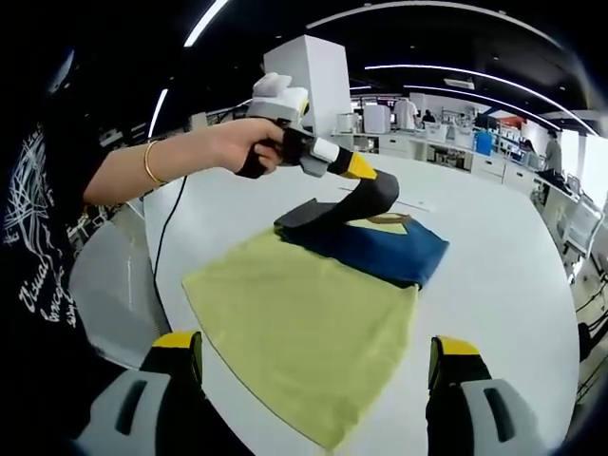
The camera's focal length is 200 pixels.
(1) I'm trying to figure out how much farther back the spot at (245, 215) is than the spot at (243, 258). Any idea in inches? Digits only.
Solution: 6.4
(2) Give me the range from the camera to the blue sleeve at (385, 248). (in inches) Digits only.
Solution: 13.2
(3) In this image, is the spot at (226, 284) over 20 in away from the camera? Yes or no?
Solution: no
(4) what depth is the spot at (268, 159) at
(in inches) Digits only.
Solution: 8.6
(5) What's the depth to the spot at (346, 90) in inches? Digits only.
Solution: 103.6
